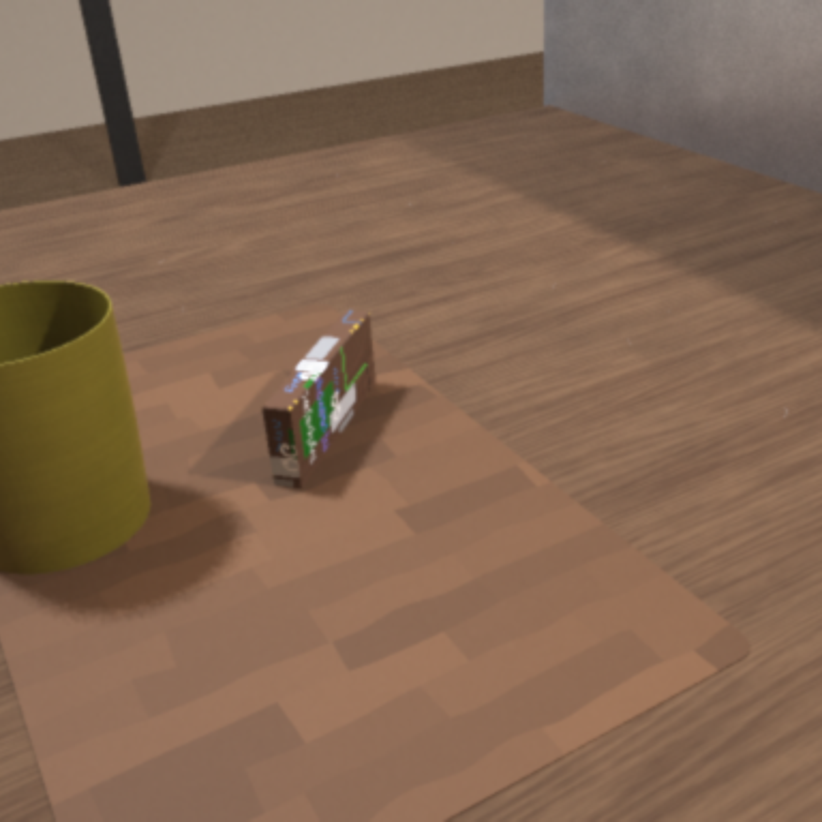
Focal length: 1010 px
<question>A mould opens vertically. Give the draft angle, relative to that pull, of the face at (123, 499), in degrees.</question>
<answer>3</answer>
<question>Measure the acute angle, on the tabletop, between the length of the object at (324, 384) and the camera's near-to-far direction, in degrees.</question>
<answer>20</answer>
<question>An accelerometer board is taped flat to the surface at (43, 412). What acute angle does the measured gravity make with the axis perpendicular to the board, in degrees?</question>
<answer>89</answer>
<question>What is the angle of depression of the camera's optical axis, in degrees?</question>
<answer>30</answer>
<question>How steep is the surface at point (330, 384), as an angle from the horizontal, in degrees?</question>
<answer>90</answer>
